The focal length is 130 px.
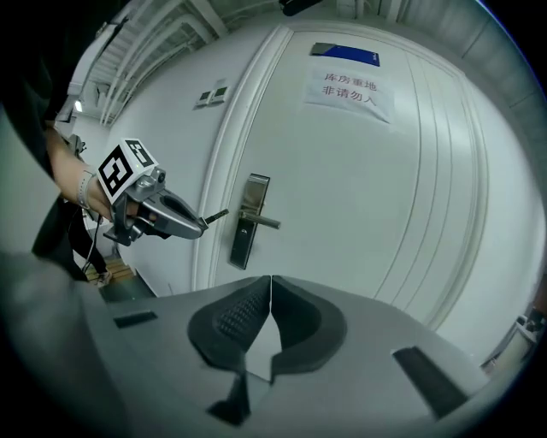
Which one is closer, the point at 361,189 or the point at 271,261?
the point at 361,189

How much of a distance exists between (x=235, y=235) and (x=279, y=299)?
0.38 m

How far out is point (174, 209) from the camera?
0.676ft

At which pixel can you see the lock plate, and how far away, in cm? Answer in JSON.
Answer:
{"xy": [248, 224], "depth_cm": 42.8}

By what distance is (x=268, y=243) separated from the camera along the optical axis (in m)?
0.42

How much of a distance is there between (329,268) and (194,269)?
55.8cm

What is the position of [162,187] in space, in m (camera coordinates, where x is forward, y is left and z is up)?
(0.194, 0.208, 0.054)

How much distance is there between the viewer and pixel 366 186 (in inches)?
12.35

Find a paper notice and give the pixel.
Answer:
[349, 90]

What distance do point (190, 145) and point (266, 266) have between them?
23.44 inches

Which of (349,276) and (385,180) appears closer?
(385,180)

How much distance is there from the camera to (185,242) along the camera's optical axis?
494 mm

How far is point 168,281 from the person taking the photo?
22.98 inches

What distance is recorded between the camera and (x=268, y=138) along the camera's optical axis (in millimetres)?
389

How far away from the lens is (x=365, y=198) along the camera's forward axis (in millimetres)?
317

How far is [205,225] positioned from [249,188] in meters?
0.24

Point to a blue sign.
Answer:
(346, 54)

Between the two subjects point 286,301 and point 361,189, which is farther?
point 361,189

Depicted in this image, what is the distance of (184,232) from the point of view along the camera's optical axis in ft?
0.61

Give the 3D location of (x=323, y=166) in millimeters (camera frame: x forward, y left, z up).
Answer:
(348, -143, 147)
